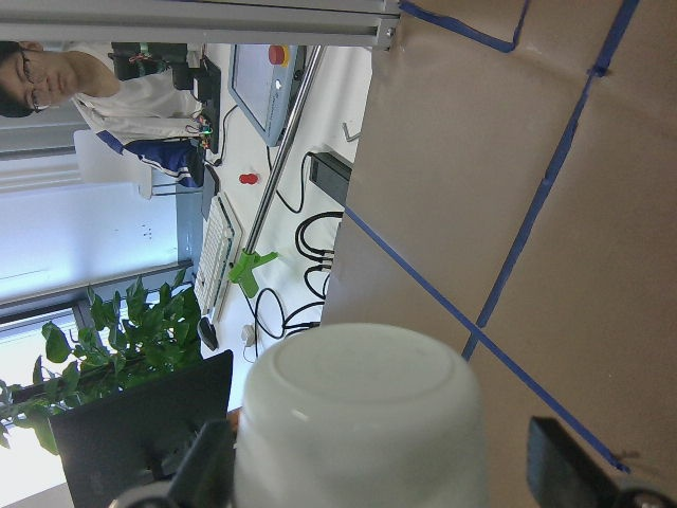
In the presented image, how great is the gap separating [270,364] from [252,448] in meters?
0.018

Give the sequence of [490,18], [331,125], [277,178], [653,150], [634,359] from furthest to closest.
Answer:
[277,178], [331,125], [490,18], [634,359], [653,150]

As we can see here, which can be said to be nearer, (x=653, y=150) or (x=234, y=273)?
(x=653, y=150)

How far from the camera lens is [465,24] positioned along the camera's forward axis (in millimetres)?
418

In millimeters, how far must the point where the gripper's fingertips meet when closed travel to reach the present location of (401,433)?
68

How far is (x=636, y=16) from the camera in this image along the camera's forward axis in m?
0.311

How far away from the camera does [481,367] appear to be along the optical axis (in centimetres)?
49.2

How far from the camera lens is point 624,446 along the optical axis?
38.2cm

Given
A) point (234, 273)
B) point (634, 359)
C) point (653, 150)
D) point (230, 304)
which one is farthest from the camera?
point (230, 304)

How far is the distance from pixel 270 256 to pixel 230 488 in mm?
869

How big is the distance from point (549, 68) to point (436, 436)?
0.348m

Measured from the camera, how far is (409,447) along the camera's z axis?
0.096m

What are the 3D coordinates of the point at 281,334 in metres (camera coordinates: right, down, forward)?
(-0.135, 0.182, 1.059)

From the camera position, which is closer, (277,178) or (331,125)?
(331,125)

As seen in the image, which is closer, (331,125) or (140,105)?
(331,125)

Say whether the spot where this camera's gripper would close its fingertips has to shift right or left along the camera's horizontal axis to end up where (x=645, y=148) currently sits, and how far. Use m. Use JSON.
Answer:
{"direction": "right", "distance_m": 0.189}

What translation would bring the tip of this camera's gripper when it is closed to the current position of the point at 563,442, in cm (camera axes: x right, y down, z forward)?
(4.6, -1.0, -3.3)

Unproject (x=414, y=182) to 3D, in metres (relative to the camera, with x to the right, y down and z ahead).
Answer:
(0.074, -0.072, 0.516)

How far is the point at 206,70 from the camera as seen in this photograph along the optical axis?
1.059 m

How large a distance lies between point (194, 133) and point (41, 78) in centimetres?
41.1

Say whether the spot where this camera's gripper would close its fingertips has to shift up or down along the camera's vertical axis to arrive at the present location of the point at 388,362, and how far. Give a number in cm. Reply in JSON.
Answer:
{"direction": "up", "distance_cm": 3.5}

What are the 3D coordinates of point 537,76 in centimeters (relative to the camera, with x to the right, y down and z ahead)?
(14.9, -13.4, 37.6)

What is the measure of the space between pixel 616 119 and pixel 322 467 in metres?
0.333

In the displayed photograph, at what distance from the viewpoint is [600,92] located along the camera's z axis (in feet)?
1.115

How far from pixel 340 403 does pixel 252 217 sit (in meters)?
0.998

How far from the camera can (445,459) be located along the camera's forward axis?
100 mm

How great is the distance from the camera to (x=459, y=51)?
431 mm
